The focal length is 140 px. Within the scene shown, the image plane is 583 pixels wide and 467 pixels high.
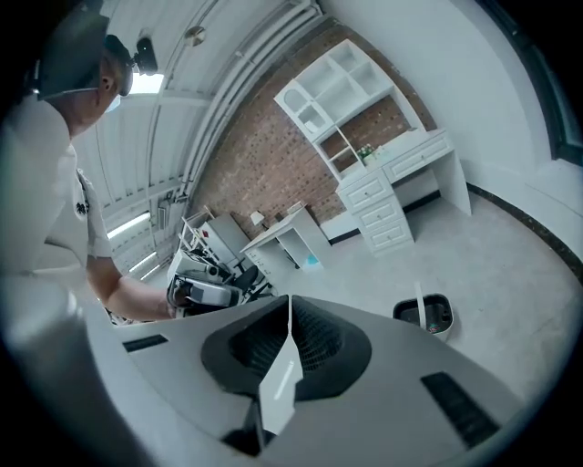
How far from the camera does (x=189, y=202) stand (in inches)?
120.52

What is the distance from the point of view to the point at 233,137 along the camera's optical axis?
1831 millimetres

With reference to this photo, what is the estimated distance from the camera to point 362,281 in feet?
3.557

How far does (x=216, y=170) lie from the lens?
227.7cm

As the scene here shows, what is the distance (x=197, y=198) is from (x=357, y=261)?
3533 mm

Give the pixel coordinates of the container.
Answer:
(427, 315)

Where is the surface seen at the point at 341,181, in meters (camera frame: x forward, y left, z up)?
(1.301, -0.498, 0.500)

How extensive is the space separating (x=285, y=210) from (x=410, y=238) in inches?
65.12

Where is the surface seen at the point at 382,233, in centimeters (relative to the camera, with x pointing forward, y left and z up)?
(105.9, -77.3, -1.1)

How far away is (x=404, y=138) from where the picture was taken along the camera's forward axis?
962 millimetres

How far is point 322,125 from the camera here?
1.107 m

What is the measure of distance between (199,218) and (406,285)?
3.401 metres

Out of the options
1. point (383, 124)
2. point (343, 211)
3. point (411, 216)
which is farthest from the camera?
point (343, 211)

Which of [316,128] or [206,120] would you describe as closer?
[316,128]

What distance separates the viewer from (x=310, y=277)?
1662mm

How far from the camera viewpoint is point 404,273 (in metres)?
0.844

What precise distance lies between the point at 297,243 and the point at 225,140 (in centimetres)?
202.9

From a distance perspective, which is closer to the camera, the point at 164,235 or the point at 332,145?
the point at 332,145
